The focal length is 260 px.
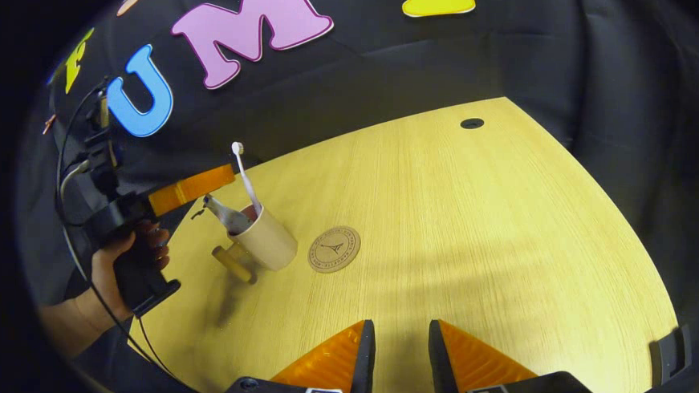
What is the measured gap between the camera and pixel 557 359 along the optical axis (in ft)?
0.43

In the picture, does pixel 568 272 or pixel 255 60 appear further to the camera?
pixel 255 60

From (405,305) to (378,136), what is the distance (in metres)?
0.49

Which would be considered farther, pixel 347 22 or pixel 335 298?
pixel 347 22

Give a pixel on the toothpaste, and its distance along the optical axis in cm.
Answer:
[226,215], 36.2 cm

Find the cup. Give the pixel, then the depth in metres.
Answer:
[266, 241], 0.384 metres

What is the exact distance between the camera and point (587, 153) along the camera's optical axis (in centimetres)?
42.5

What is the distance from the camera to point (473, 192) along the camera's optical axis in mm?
356

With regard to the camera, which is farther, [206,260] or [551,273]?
[206,260]

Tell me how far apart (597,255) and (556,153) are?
0.761 feet

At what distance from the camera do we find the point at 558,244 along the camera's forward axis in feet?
0.73

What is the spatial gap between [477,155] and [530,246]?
23.3 cm

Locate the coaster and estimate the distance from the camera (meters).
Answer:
(335, 249), 0.392 meters

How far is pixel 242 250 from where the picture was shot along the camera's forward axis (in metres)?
0.48

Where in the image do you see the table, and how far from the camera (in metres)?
(483,237), 0.288 metres

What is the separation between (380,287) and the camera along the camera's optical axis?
0.30 m

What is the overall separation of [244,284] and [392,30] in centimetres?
67.6

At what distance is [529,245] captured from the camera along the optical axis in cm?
24.6

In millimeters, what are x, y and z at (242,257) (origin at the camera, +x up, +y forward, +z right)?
(-137, 487, -225)

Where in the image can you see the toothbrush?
(245,177)

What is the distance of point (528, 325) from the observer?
0.18 m

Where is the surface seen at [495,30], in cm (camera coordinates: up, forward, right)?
(46.5, 41.6, 32.1)
